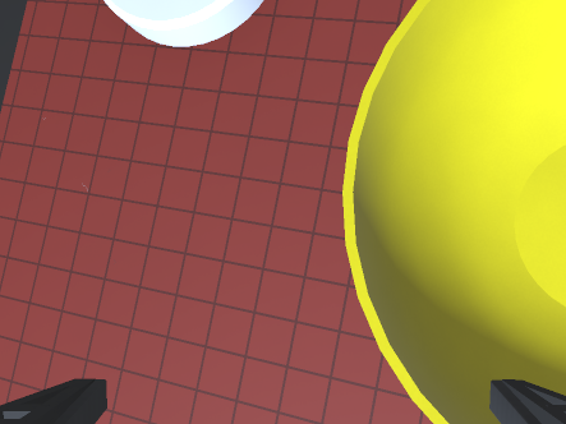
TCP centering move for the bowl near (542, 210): Right 0.091 m and up 0.031 m
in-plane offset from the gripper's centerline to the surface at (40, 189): Left 0.128 m and up 0.036 m
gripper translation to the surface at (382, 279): Right 0.025 m, up 0.013 m and forward 0.056 m
